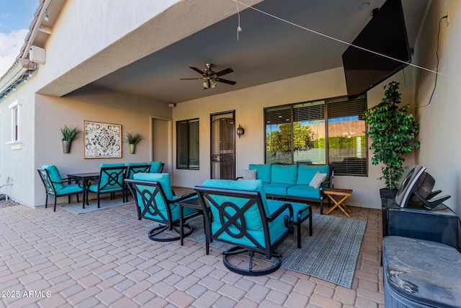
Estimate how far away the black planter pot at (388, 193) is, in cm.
368.8
